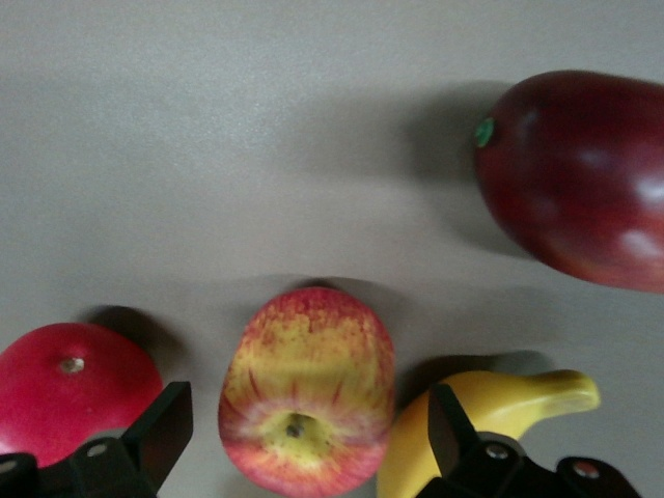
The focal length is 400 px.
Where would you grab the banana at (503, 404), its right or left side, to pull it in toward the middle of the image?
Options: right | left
left
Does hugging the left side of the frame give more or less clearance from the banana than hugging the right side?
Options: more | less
more
